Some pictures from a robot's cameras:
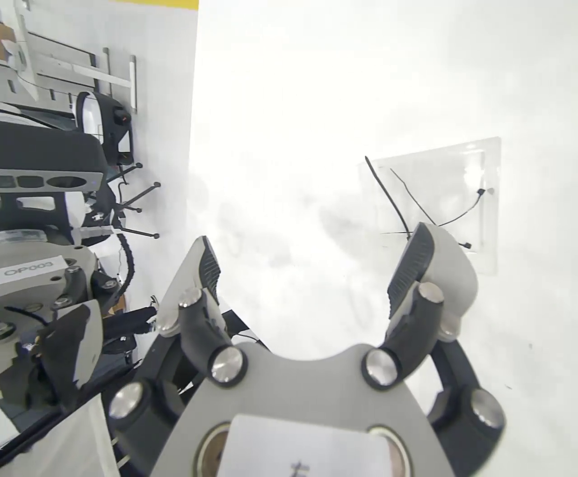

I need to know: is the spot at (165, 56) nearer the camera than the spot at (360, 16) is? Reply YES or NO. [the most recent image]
NO
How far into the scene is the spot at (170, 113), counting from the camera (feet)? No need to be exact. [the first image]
Approximately 6 feet.
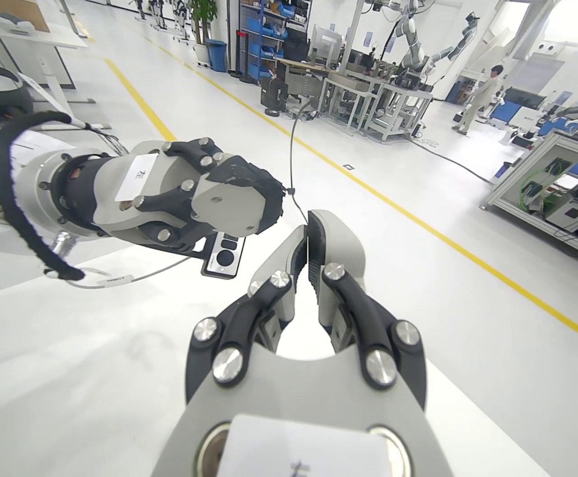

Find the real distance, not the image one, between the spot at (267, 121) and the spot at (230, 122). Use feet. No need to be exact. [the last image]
About 2 feet, straight-line.
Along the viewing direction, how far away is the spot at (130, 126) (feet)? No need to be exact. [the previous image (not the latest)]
Depth: 7 feet.
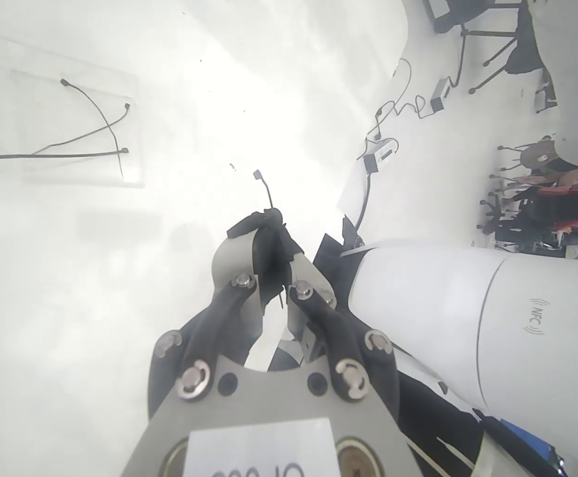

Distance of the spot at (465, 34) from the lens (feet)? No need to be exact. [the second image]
It's roughly 10 feet from the lens.
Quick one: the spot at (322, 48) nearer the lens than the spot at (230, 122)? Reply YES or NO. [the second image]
NO
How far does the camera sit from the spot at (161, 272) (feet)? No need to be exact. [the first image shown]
The spot at (161, 272) sits about 8 feet away.
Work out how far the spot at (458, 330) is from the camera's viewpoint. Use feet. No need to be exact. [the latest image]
1 foot, roughly.
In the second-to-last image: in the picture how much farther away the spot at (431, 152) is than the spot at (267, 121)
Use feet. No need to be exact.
by 2 feet
